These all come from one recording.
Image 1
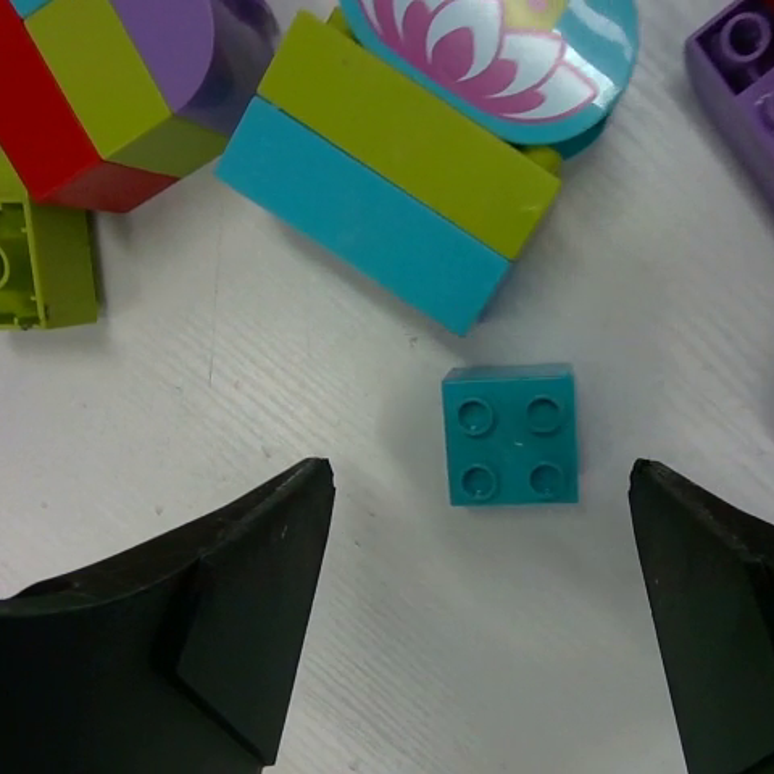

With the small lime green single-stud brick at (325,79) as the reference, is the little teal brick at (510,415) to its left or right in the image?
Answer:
Right
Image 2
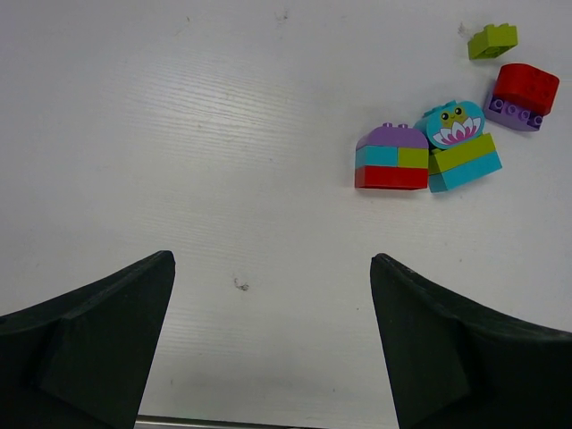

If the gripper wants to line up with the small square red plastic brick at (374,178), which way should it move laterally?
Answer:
Right
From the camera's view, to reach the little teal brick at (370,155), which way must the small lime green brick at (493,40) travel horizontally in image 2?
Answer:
Left
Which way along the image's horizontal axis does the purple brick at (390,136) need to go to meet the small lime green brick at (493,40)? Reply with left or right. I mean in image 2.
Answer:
Right
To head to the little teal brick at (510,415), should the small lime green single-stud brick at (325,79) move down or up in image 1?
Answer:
Down
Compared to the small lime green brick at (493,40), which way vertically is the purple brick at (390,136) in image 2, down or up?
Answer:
Down
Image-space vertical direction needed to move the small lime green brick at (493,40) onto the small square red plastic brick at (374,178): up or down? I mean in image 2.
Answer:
Down
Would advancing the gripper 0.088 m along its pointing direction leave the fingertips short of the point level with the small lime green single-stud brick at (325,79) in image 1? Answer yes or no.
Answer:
No
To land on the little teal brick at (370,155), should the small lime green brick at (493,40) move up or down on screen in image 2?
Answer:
Down
